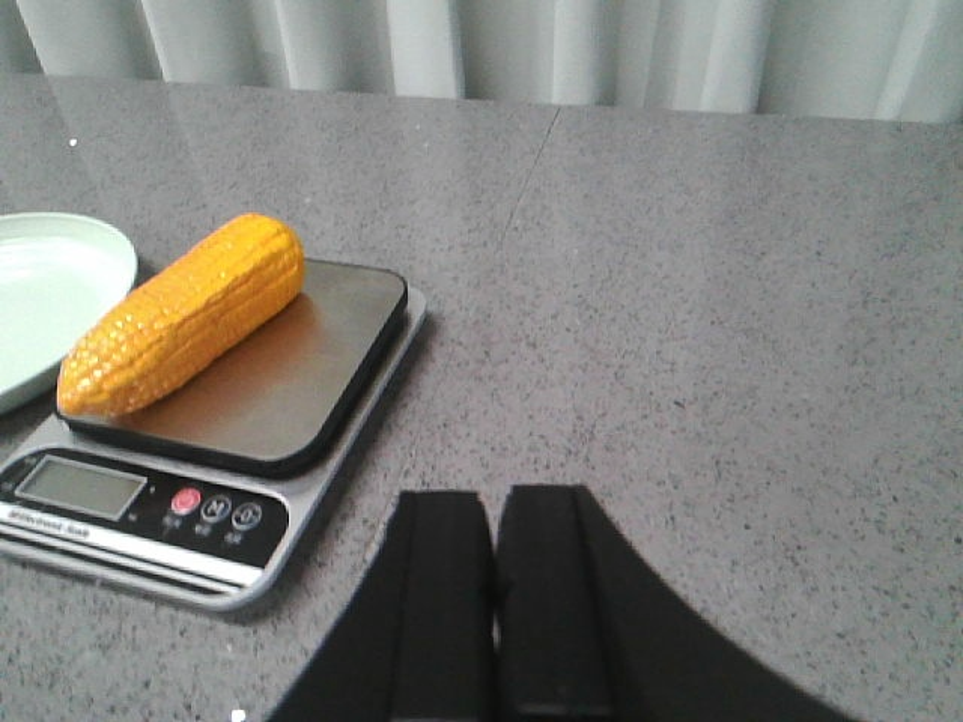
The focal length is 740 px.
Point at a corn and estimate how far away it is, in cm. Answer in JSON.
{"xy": [243, 274], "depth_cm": 35.1}
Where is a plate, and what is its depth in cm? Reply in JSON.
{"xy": [68, 266], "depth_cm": 47.8}
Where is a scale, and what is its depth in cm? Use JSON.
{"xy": [182, 500], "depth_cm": 31.5}
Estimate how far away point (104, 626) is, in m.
0.296
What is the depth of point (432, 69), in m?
0.681
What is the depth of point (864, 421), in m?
0.357
